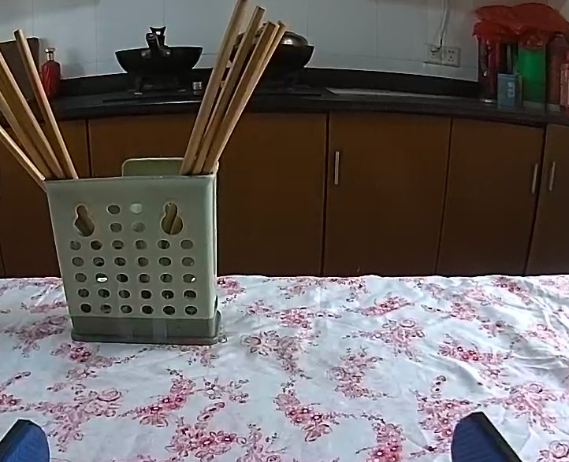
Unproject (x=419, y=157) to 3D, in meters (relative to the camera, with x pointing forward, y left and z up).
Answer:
(1.570, -0.449, 0.251)

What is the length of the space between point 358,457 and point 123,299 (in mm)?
226

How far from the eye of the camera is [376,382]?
355 mm

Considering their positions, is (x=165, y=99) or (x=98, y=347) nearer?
(x=98, y=347)

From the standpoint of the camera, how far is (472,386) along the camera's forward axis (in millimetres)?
347

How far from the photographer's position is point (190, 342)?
0.397 metres

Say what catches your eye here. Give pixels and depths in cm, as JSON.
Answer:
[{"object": "perforated green holder", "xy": [138, 259], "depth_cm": 37.0}]

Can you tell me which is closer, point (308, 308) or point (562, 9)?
point (308, 308)

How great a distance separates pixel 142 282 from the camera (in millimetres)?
379

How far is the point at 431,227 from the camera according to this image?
1.652 m

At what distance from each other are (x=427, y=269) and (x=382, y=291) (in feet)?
4.134

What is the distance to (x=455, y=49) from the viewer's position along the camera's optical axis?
2017 millimetres

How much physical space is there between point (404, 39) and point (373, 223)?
0.931 metres

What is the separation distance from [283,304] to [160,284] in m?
0.137

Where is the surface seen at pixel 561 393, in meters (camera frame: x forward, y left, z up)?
(0.330, -0.226, -0.123)

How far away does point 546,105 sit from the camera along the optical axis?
185.8 cm

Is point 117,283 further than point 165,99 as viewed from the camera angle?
No

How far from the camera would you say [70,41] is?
73.84 inches
